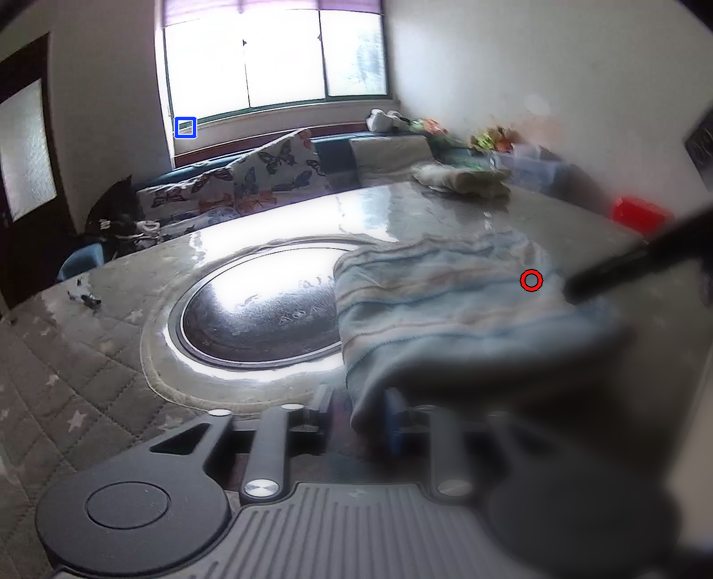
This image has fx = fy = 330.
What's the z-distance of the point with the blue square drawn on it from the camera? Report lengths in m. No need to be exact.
around 2.1 meters
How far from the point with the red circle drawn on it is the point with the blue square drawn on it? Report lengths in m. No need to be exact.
around 2.8 meters
